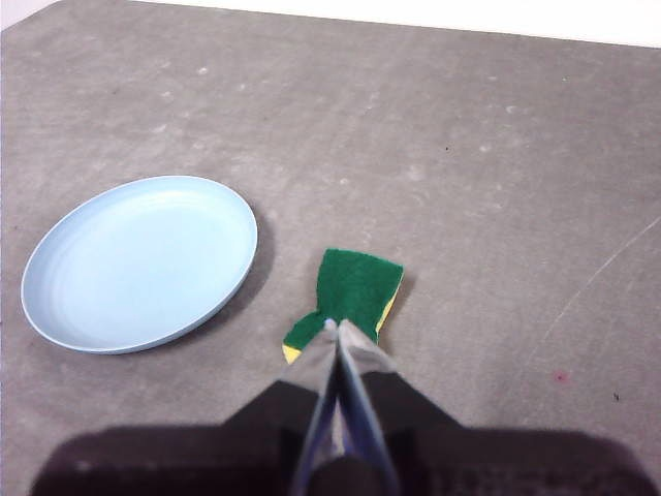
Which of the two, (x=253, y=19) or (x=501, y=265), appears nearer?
(x=501, y=265)

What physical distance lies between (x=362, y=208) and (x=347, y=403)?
0.36 metres

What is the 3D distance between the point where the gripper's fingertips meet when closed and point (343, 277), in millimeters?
226

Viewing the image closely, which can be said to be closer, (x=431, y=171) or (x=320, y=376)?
(x=320, y=376)

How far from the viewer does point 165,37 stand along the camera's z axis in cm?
73.7

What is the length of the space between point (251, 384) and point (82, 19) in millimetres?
782

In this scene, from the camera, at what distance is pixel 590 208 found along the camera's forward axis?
43.5 cm

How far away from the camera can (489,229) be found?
0.43 m

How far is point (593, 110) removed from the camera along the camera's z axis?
1.755ft

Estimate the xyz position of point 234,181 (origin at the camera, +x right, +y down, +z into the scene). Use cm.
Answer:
(-11.1, -7.0, 49.8)

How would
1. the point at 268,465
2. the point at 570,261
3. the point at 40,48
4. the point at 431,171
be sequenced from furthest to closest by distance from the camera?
the point at 40,48 → the point at 431,171 → the point at 570,261 → the point at 268,465

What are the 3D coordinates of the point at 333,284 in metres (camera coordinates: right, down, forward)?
(-0.004, 0.029, 0.360)

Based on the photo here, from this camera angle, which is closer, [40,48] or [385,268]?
[385,268]

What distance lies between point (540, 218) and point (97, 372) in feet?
1.31

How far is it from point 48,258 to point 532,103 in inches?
21.24

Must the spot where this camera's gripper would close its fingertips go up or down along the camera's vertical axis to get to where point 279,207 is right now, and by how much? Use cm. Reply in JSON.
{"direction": "up", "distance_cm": 6.6}

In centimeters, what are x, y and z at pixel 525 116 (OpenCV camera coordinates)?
(21.4, -15.0, 53.7)

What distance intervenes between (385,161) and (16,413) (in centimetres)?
39.3

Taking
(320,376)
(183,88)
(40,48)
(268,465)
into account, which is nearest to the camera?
(268,465)

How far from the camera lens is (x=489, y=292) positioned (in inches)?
15.04

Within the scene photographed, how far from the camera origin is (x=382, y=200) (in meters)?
0.46

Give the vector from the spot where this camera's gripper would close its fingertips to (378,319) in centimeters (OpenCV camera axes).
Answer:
(3.0, 2.9, 21.2)

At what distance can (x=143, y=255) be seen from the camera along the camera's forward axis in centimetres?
42.9

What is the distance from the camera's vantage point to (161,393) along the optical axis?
34.5 cm

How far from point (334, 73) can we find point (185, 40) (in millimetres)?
265

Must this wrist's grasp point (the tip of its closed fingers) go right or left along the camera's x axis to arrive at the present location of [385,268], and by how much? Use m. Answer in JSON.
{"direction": "right", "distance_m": 0.037}

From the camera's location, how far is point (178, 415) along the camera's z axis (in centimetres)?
33.3
